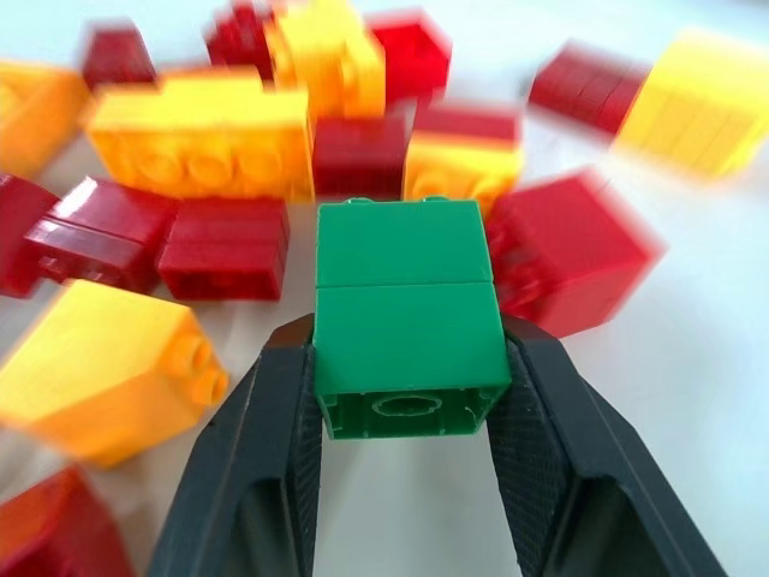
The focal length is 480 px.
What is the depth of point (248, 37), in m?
0.187
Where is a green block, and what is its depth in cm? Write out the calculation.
Position in the image: (428, 241)
Opposite edges: (317, 244), (484, 238)
Size in the image = sqrt((484 - 317)^2 + (244 - 238)^2) = 167 px
Actual size ≈ 3.2 cm
Depth = focal length * actual size / size in the image = 480 * 3.2 / 167 = 9.2 cm
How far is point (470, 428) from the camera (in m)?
0.088
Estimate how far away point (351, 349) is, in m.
0.079
